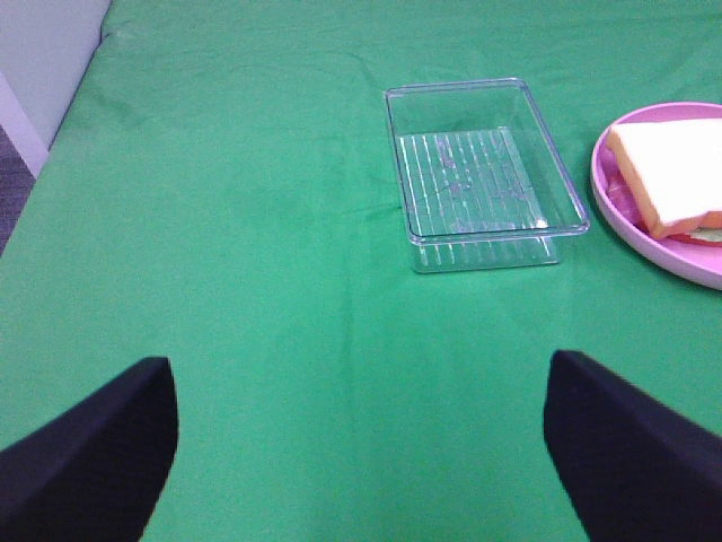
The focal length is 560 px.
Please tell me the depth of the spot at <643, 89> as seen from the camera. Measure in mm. Around 591 millimetres.
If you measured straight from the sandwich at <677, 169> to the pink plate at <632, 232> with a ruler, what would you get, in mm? It comes to 69 millimetres.
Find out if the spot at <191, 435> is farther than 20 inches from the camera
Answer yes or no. no
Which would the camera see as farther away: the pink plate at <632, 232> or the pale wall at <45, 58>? The pale wall, by depth.
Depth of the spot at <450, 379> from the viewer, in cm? Close to 38.6 centimetres.
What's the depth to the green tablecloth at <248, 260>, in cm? Close to 45.7 centimetres.
